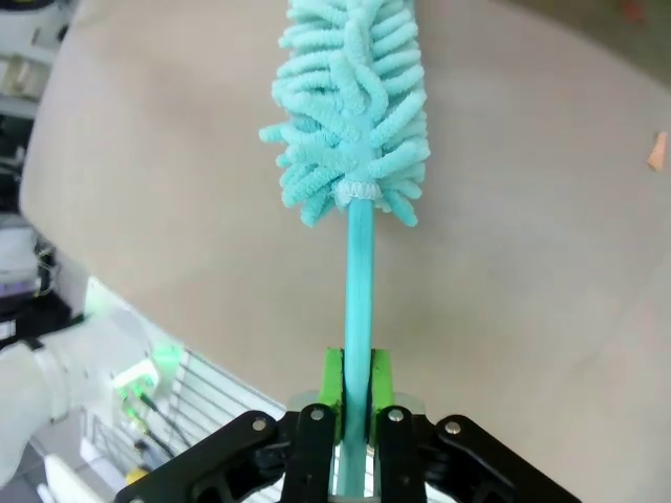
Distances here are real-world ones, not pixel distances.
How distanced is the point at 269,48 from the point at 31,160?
1.664 ft

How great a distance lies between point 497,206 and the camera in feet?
0.838

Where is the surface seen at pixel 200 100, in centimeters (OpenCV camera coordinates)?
(-12.8, -16.3, 34.7)

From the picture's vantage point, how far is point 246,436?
0.096 m

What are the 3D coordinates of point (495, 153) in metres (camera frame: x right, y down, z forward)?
(0.120, -0.079, 0.251)

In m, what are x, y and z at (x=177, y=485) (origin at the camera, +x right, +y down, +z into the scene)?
(-0.037, 0.054, 0.077)

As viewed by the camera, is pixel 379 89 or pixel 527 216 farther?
pixel 527 216

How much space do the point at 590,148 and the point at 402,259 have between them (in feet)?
0.551

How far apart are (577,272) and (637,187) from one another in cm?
8.1

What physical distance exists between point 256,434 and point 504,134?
9.88 inches

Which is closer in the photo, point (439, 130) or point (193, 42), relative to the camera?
point (439, 130)

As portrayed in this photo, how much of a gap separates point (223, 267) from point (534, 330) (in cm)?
27.7

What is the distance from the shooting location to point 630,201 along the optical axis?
0.213m

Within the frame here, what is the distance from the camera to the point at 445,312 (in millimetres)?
280

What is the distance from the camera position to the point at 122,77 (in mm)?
394

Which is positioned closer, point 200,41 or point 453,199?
point 453,199

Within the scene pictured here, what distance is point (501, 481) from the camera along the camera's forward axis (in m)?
0.079

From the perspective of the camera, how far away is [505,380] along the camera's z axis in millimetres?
266

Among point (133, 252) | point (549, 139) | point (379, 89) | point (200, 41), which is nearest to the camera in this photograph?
point (379, 89)

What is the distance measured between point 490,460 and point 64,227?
0.592 meters

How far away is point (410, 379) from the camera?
11.73 inches

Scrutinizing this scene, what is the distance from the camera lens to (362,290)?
5.08 inches

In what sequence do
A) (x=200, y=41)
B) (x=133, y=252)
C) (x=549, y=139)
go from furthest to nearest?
(x=133, y=252), (x=200, y=41), (x=549, y=139)
